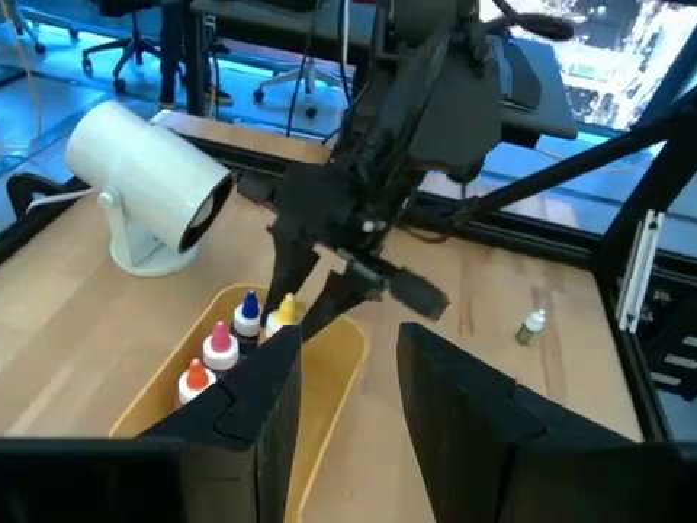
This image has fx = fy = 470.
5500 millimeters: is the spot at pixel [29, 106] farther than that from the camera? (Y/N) N
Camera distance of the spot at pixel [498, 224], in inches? around 28.1 inches
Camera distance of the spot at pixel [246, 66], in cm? around 329.2 centimeters
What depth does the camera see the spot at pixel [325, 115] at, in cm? around 286.5 centimeters
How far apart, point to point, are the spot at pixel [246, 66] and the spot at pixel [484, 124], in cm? around 338.7 centimeters
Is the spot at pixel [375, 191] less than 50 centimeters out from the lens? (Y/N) Y
